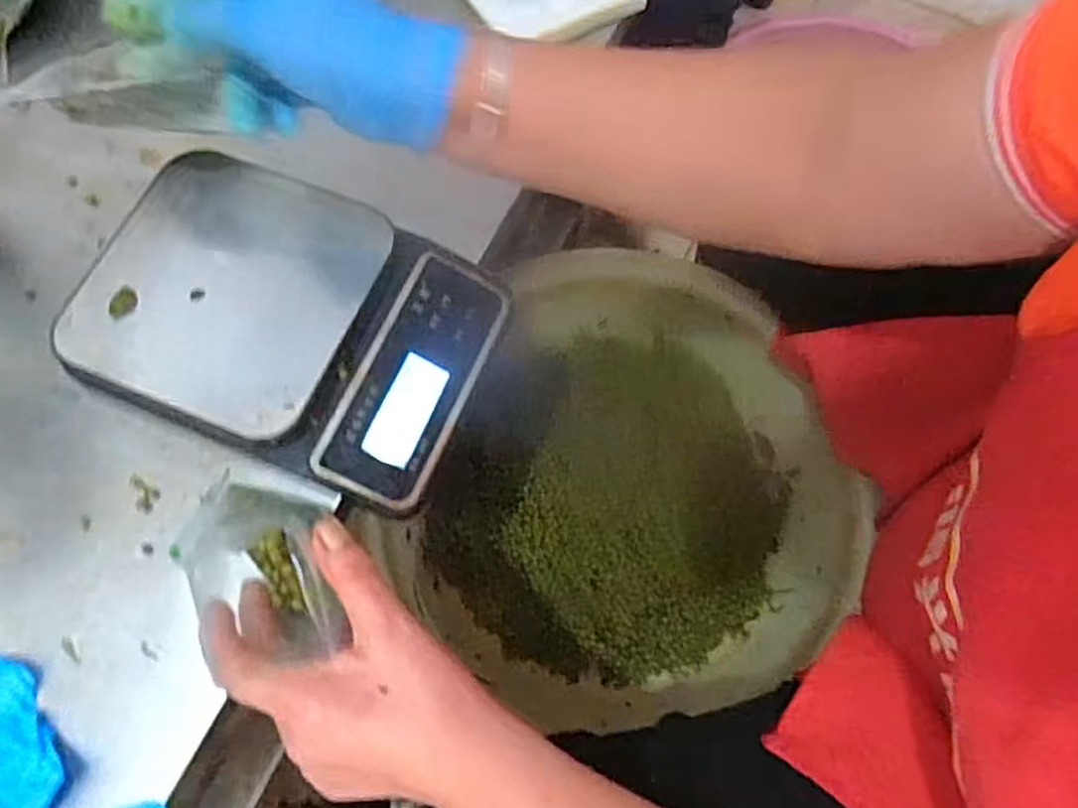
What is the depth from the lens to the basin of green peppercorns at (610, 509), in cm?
58.6
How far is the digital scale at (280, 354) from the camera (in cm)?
41.2
